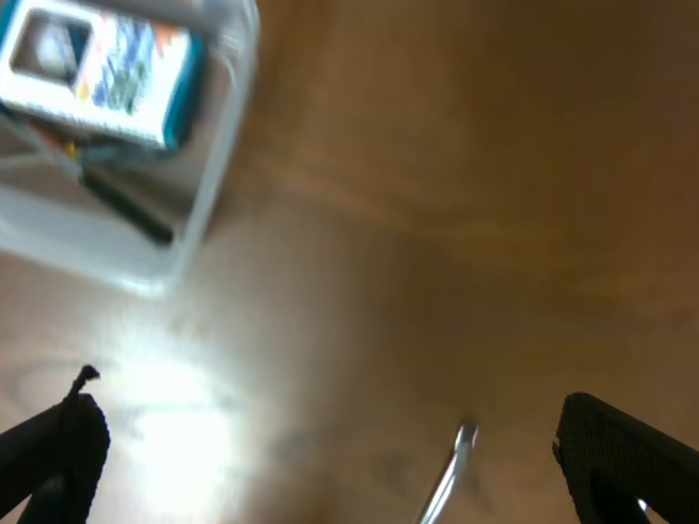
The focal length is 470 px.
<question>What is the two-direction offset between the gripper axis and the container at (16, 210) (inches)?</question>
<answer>The alignment correction needed for the container at (16, 210) in the gripper's own frame is 9.8 in left and 1.9 in down.</answer>
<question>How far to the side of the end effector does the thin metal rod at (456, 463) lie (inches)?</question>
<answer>With respect to the gripper tips, the lateral displacement of the thin metal rod at (456, 463) is 4.4 in right.</answer>
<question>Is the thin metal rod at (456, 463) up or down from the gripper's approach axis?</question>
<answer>In the gripper's frame, pointing straight at the thin metal rod at (456, 463) requires the gripper to move down.</answer>
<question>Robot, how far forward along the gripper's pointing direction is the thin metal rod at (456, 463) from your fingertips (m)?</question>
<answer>To be level with the thin metal rod at (456, 463), the gripper must still advance 0.232 m.</answer>
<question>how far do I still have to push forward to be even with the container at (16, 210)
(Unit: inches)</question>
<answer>Counting only the direction the gripper points, the container at (16, 210) is ahead of the jaw tips by 11.1 in.</answer>
